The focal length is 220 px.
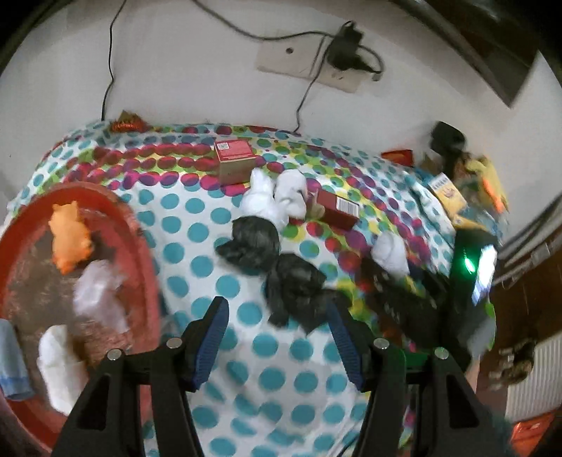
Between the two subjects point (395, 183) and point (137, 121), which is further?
point (395, 183)

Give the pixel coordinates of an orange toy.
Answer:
(69,236)

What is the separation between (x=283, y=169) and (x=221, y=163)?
0.110 metres

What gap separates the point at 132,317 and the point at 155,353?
13.9 cm

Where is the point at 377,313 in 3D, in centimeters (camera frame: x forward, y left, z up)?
(22.9, -12.0, -8.5)

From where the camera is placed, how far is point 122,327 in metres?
0.143

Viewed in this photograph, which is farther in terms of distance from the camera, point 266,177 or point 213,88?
point 213,88

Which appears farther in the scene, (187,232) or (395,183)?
(395,183)

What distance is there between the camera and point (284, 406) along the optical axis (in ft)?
0.521

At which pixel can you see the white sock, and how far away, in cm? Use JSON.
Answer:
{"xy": [390, 253], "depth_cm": 22.5}

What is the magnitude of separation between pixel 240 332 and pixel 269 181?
0.535 ft

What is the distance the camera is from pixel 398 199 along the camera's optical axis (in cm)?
35.3

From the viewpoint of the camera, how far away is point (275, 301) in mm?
189

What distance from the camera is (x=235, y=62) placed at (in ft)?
0.790

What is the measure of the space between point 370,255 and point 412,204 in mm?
183

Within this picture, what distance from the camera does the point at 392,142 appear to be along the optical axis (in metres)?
0.387

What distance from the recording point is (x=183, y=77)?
0.248m

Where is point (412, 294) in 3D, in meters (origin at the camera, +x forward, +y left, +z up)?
(0.178, -0.133, -0.051)

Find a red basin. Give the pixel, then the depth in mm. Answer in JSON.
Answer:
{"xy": [141, 246], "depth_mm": 165}

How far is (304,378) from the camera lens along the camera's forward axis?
0.177 m
